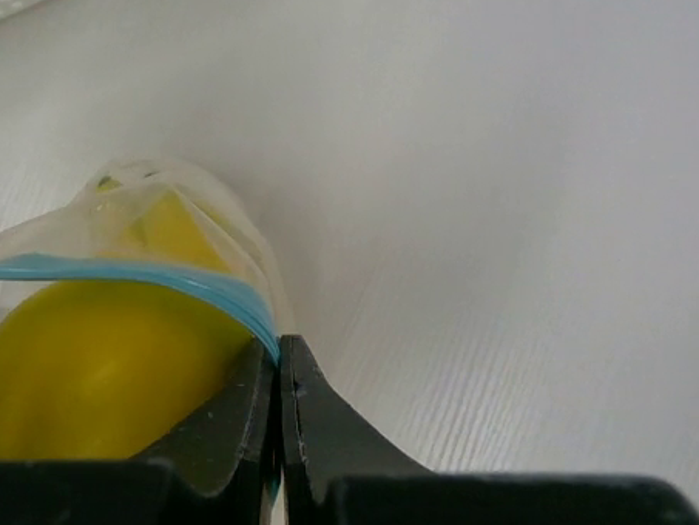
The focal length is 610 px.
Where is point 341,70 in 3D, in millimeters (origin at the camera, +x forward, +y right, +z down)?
(304, -4, -96)

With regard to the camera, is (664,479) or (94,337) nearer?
(94,337)

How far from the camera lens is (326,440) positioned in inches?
3.33

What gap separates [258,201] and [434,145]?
9.1 cm

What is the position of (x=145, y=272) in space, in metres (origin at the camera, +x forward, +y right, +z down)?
(0.128, -0.044, 0.002)

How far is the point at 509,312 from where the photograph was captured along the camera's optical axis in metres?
0.30

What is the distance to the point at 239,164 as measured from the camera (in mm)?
299

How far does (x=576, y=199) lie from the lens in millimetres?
305

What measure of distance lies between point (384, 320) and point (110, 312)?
0.19 metres

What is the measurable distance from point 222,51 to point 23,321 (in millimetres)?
213

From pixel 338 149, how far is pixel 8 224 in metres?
0.17

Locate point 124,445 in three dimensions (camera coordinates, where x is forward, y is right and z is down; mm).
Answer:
(114, -44, 36)

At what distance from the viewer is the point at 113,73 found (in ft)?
0.98

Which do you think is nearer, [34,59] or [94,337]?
[94,337]

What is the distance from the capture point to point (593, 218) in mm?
304

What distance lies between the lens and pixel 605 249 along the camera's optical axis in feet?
1.00

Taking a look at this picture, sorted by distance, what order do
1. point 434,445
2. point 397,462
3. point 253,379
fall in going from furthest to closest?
point 434,445 → point 253,379 → point 397,462

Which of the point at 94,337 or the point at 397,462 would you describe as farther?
the point at 94,337

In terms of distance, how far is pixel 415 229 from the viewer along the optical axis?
11.83 inches

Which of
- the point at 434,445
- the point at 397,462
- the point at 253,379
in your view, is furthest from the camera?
the point at 434,445

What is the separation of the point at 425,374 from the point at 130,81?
0.21 meters

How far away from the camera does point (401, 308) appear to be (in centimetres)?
29.8
